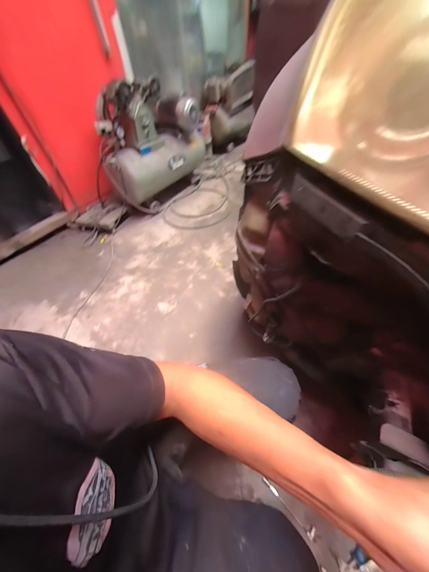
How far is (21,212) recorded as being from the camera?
1.320 meters

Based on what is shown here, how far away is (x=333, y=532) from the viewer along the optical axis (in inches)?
22.15

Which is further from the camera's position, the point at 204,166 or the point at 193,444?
the point at 204,166

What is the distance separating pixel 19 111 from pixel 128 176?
620 millimetres

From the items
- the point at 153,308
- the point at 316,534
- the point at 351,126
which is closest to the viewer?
the point at 351,126

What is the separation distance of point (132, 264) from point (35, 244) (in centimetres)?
70.5

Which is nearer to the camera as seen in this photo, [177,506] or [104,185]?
[177,506]

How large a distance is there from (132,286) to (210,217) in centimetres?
79.8

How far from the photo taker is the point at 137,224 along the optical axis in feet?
5.013

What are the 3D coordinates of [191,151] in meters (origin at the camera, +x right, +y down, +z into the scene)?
(-0.178, -1.021, 1.580)

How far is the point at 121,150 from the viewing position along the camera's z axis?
134.8 centimetres

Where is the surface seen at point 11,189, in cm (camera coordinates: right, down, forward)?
(-124.2, -59.1, 126.9)

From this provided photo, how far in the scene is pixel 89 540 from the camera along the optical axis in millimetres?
194

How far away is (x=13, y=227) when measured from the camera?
50.43 inches

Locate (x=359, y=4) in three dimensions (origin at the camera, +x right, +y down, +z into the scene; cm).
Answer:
(15.1, -29.2, 21.6)

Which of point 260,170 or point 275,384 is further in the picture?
point 260,170

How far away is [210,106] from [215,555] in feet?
9.164

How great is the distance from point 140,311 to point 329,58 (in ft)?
3.433

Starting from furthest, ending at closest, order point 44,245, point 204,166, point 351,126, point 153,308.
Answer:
1. point 204,166
2. point 44,245
3. point 153,308
4. point 351,126

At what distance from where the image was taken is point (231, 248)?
133.9 cm

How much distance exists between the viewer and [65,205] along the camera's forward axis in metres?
1.554

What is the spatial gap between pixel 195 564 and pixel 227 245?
4.168 ft

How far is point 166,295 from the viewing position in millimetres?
1138
